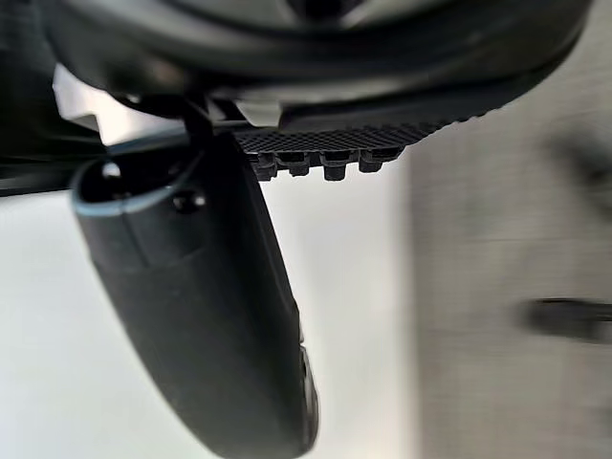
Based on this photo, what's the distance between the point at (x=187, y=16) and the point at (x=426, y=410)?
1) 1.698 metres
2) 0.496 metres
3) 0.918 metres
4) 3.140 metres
3
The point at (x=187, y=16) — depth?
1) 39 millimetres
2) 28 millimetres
1
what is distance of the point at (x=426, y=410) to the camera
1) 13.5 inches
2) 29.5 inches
2
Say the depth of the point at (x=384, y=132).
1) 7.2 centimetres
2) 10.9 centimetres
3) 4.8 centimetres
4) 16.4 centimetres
1
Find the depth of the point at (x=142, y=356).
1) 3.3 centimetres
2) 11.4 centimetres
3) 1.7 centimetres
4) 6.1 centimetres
4
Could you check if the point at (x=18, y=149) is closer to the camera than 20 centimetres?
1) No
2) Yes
2
